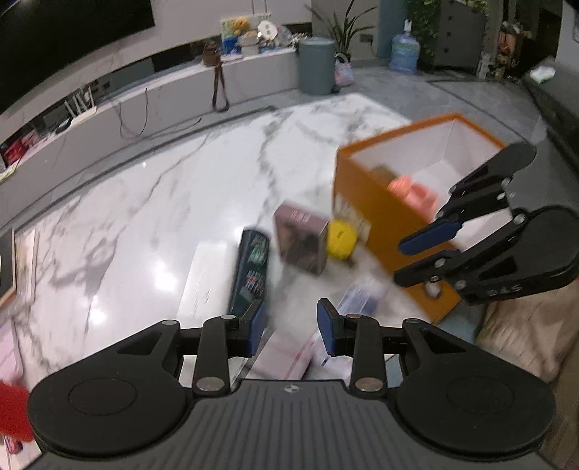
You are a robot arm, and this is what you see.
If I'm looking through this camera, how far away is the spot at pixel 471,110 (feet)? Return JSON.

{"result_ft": 5.2}

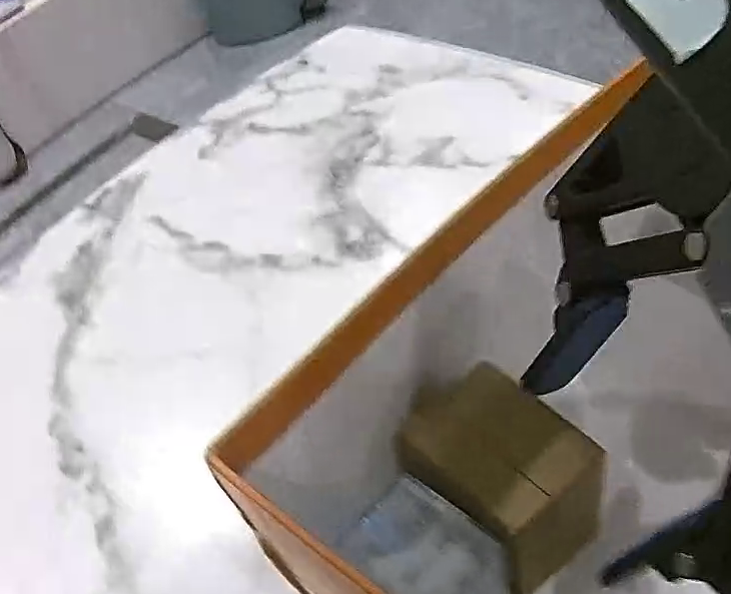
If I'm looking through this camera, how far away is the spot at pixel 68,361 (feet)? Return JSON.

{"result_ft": 1.3}

